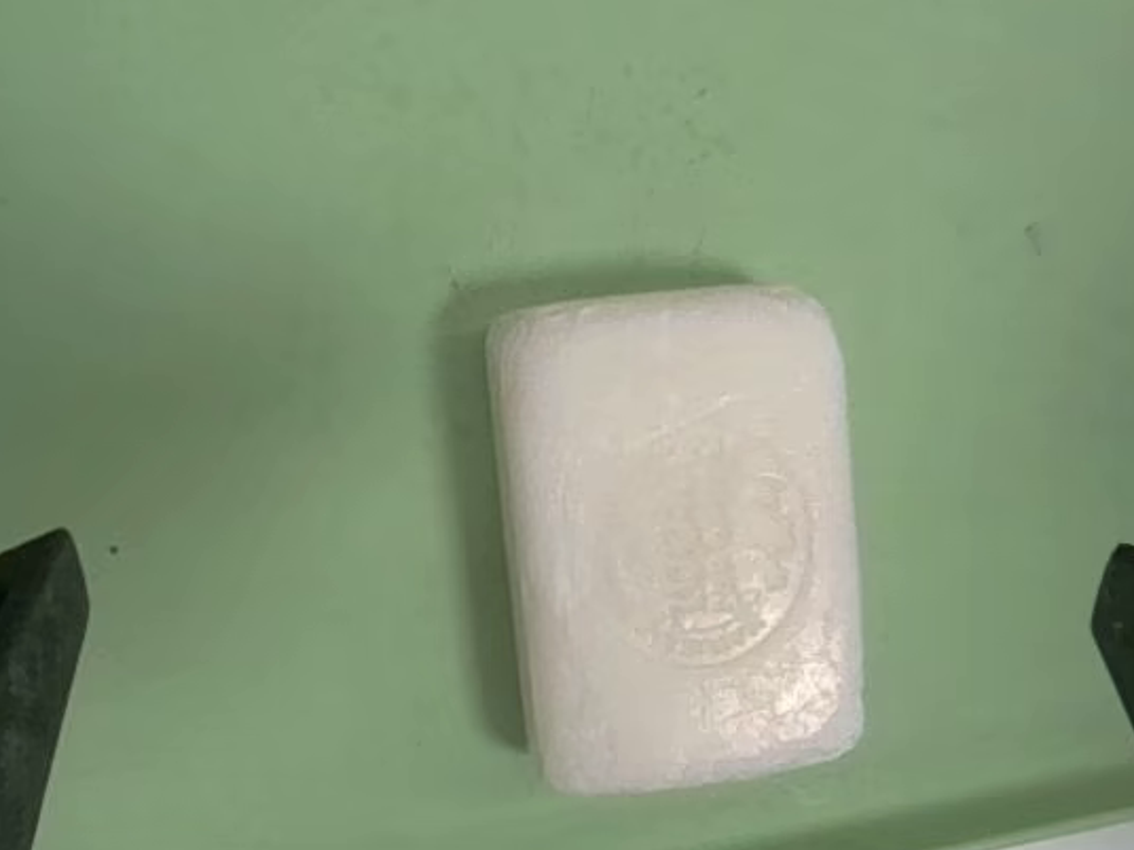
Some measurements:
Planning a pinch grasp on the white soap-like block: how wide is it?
61 mm
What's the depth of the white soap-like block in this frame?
234 mm
